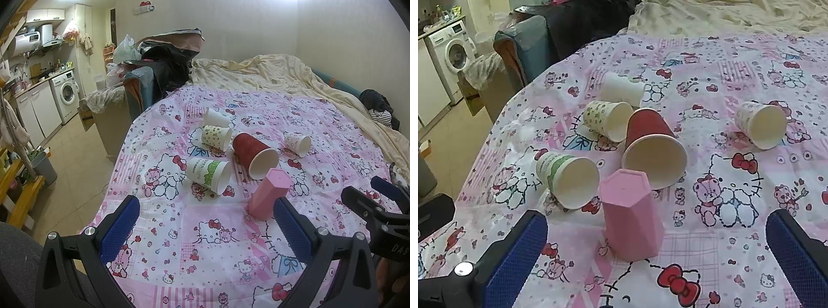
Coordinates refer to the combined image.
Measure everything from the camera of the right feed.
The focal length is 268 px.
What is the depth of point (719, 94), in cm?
54.7
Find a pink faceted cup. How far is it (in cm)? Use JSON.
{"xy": [630, 215], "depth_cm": 23.6}
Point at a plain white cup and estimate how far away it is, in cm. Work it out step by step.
Pixel: (621, 89)
Endpoints: (600, 84), (643, 94)
Size in pixels = √((643 − 600)² + (94 − 84)²) = 44 px
Physical size ≈ 8.9 cm
Depth = focal length × physical size ÷ size in pixels = 268 × 8.9 ÷ 44 = 54.2 cm
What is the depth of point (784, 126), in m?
0.38
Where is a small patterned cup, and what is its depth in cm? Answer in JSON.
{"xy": [760, 122], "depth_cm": 37.4}
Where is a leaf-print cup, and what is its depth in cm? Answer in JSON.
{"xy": [609, 118], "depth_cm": 42.8}
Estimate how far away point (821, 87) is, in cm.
50.3
